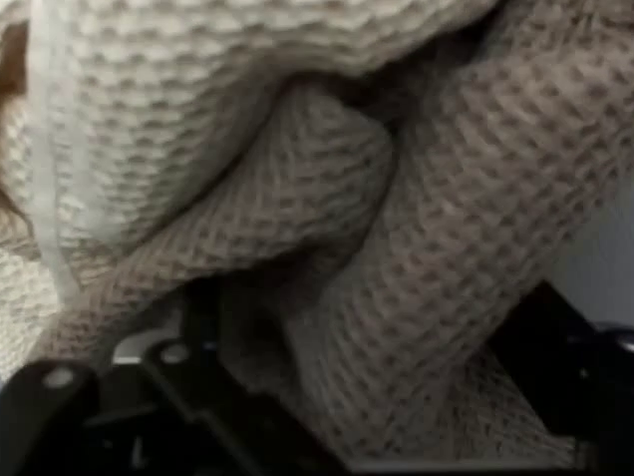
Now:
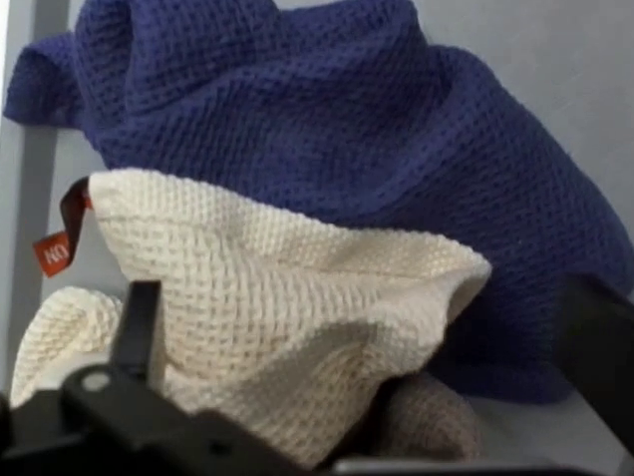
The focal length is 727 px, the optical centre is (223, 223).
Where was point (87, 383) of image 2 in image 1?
on the gripper
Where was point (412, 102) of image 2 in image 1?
out of view
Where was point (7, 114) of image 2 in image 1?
out of view
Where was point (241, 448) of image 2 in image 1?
on the gripper
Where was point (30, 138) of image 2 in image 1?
out of view
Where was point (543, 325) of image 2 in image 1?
out of view
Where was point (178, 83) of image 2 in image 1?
out of view
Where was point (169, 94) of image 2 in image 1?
out of view
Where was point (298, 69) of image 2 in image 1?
out of view
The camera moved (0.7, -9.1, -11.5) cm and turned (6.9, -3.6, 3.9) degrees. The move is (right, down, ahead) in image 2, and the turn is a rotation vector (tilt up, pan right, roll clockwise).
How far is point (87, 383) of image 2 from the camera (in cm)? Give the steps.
In image 1: it moves with the camera, so can't triangulate
Depth by eye ≈ 11.1 cm
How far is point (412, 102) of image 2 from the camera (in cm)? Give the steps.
In image 1: out of view, so can't triangulate
Depth by eye ≈ 25.4 cm
